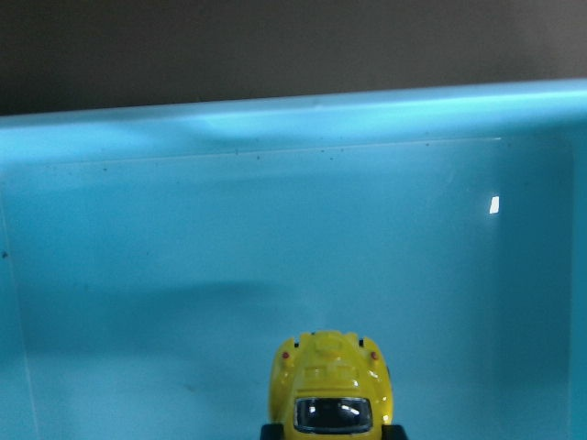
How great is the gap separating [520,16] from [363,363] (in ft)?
0.556

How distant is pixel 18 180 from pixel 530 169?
0.822ft

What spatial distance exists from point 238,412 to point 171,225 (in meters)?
0.105

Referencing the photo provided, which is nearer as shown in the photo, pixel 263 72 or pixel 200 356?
pixel 263 72

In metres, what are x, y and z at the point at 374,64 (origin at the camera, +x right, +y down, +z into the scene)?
(0.037, -0.072, 0.198)

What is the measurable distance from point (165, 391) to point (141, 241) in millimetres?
82

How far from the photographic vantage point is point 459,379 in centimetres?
21.5

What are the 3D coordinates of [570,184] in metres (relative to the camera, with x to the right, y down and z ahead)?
(0.130, -0.016, 0.200)

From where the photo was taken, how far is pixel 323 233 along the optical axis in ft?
0.687

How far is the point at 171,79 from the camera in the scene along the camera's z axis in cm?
20.3

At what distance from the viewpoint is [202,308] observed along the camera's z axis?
8.59 inches

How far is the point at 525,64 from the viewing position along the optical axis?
0.194 m

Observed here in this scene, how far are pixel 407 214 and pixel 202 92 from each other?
11.5 centimetres

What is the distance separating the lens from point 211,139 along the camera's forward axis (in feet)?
0.624

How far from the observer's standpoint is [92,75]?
205 millimetres

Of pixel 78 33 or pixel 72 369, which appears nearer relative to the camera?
pixel 78 33

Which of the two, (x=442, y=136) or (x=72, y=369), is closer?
(x=442, y=136)

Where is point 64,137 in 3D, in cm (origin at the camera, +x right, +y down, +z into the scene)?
(-9.7, -3.4, 17.8)

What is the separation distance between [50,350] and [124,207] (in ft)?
0.291

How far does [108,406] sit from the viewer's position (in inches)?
8.97

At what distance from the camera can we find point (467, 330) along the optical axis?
0.212 meters
